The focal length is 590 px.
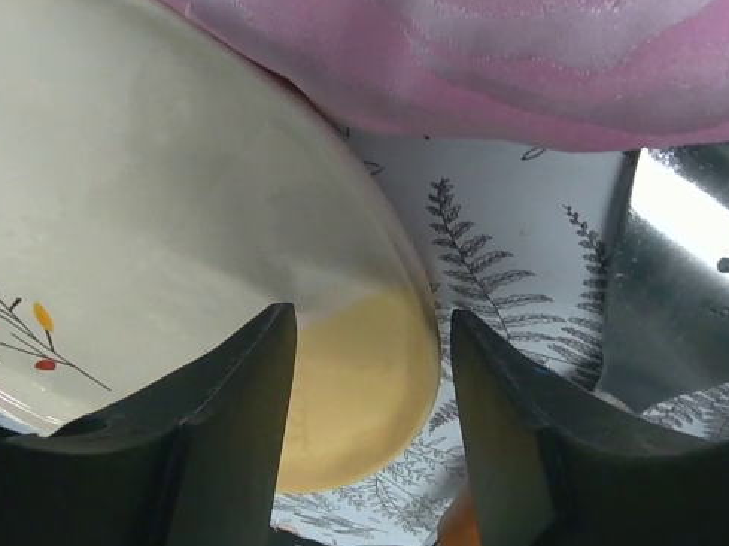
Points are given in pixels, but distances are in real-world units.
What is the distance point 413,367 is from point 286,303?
41 millimetres

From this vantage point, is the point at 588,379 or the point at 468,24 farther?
the point at 588,379

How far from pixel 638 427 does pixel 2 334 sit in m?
0.21

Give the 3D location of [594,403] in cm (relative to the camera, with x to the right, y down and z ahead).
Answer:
(3.4, 1.9, 8.6)

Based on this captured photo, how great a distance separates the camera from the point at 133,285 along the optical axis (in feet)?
0.55

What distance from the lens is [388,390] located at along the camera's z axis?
175mm

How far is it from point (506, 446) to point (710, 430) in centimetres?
11.3

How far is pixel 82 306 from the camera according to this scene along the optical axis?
0.594ft

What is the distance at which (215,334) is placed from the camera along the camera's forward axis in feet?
0.58

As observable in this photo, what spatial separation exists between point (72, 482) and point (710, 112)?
3.35 inches

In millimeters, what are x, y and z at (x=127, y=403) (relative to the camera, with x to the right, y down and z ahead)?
(-35, 19, 87)

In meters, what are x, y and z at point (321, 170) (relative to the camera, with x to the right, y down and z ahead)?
(-0.009, -0.021, 0.122)

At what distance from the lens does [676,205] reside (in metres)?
0.12

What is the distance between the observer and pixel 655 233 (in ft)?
0.40

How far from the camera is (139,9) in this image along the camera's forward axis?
0.328ft

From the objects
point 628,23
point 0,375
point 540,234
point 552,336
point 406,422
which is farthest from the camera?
point 0,375

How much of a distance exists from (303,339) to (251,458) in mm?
66

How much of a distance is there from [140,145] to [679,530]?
4.82 inches

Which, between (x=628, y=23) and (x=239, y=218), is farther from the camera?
(x=239, y=218)

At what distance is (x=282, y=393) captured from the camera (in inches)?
5.33

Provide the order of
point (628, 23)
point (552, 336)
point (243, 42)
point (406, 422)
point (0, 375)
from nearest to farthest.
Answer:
point (628, 23)
point (243, 42)
point (552, 336)
point (406, 422)
point (0, 375)

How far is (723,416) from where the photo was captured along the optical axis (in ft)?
0.53

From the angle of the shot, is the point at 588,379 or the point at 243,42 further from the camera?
the point at 588,379
